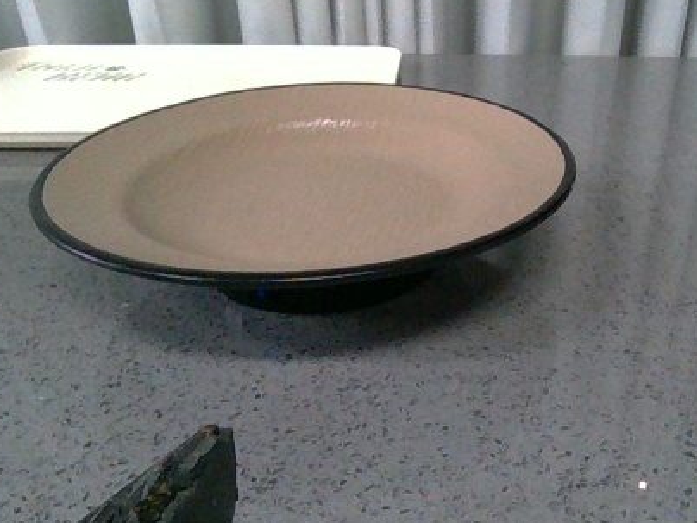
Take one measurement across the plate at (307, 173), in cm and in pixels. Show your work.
Physical size ≈ 20.4 cm
Opposite edges: (31, 197), (566, 197)
Apparent size = 566 - 31 = 535 px
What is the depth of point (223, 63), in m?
0.64
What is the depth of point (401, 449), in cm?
21.0
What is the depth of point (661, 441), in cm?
21.5
